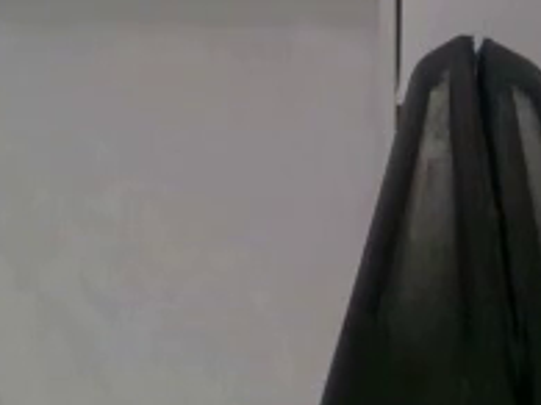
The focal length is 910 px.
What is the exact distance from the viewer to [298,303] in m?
0.734

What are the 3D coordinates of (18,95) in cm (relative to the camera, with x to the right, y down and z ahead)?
(-22.7, -9.9, 85.5)

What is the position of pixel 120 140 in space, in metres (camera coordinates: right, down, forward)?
(-0.131, -0.057, 0.824)

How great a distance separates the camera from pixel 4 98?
0.857m

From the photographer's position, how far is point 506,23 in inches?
21.76

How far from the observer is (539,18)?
0.546 m

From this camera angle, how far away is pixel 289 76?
83.9 centimetres

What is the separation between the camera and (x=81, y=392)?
71.8 cm

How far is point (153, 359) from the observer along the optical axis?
725 mm

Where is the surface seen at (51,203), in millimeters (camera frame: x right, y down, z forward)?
(-182, -1, 800)

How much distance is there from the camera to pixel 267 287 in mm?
745

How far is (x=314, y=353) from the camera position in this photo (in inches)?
28.07

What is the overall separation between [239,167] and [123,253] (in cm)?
12.0
